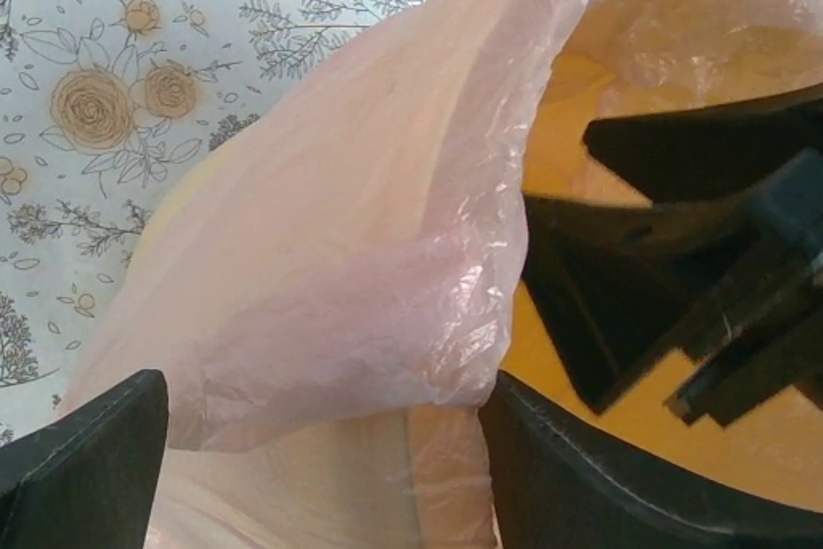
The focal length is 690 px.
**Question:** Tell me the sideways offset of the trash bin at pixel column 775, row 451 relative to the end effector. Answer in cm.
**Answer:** That's 15.0 centimeters right.

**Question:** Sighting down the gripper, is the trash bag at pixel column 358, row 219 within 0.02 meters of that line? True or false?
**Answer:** False.

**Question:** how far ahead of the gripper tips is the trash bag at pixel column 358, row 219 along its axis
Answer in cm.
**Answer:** 0.8 centimeters ahead.

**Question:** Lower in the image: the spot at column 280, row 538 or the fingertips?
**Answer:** In the image, the spot at column 280, row 538 appears lower than the fingertips.

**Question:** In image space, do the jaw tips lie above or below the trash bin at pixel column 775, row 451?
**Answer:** The jaw tips appear above the trash bin at pixel column 775, row 451 in the photo.

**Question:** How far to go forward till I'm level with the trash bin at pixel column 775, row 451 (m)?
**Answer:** Approx. 0.025 meters.

